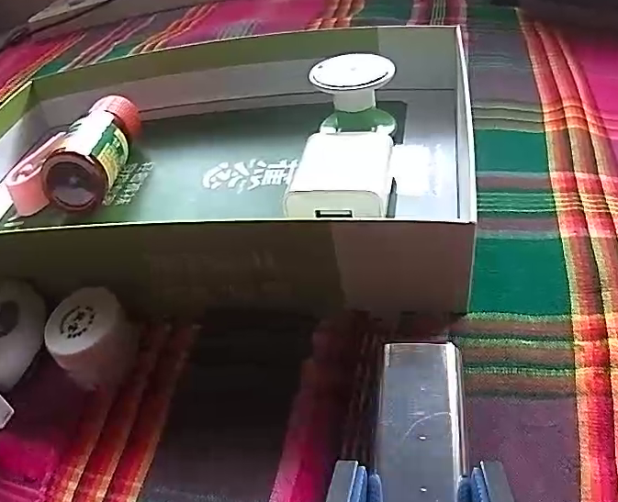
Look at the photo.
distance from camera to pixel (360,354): 15.8cm
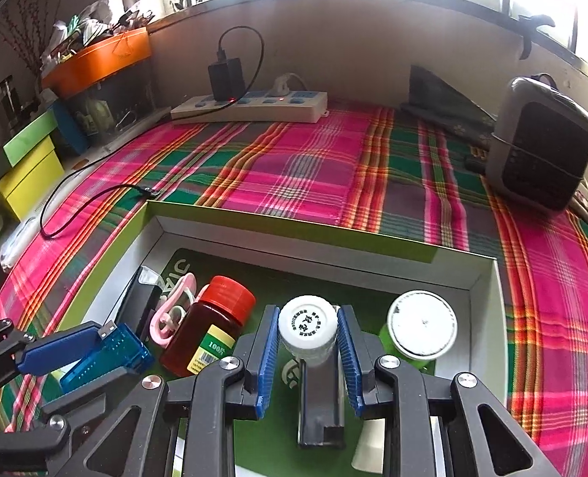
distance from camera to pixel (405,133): 30.0cm
